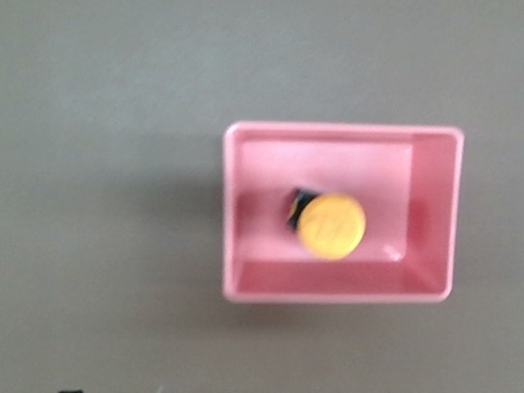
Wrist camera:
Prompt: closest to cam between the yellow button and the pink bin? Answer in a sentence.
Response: For the yellow button versus the pink bin, closer to the camera is the yellow button.

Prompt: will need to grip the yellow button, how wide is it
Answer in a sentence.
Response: The physical width of the yellow button comes out to 0.040 meters.

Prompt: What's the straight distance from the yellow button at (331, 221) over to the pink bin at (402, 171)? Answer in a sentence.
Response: The pink bin at (402, 171) lies at a distance from the yellow button at (331, 221) of about 0.107 meters.

